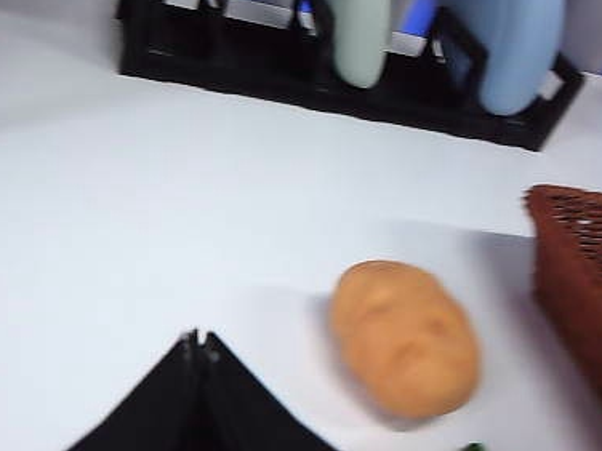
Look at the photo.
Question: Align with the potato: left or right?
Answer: Going by the photo, right.

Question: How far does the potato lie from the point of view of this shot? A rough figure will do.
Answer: Roughly 0.34 m.

